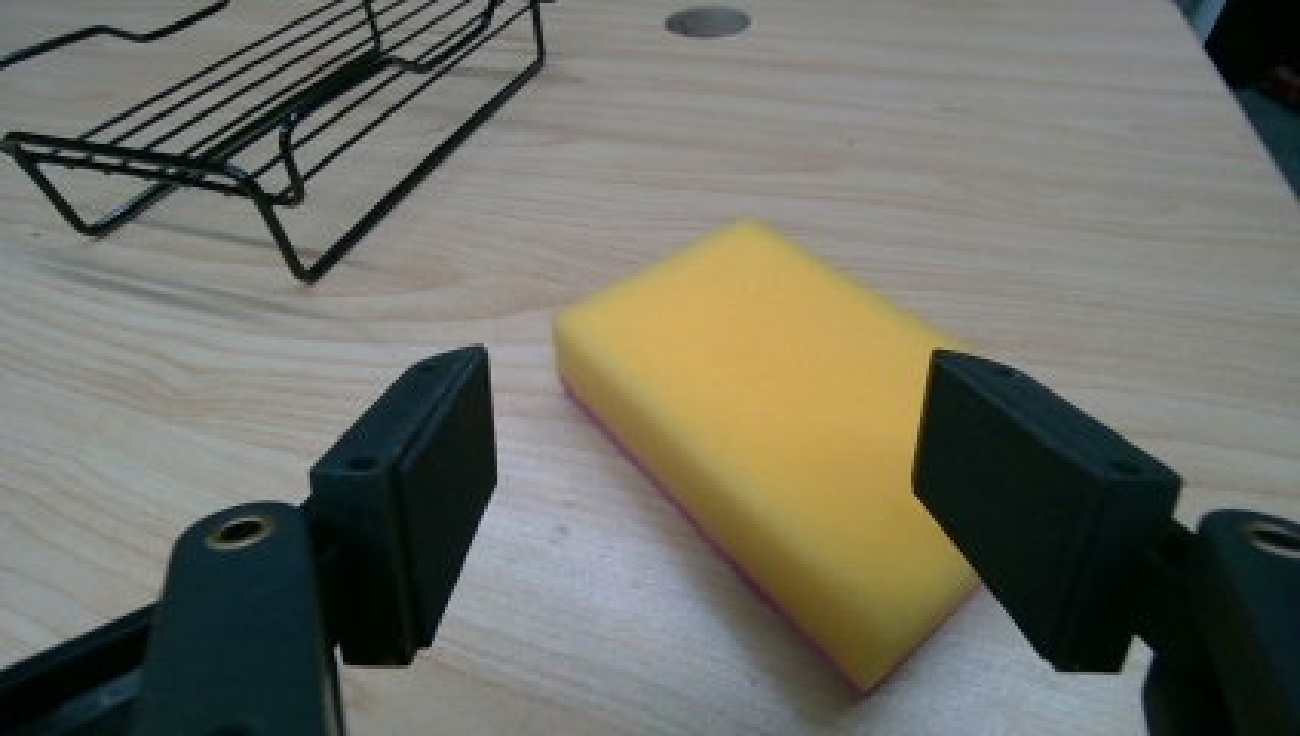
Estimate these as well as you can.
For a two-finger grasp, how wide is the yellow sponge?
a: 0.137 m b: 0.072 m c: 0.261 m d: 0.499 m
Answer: b
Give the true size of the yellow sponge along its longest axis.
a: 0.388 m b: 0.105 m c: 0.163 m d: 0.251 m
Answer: b
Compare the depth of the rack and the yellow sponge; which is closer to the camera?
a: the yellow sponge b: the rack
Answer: a
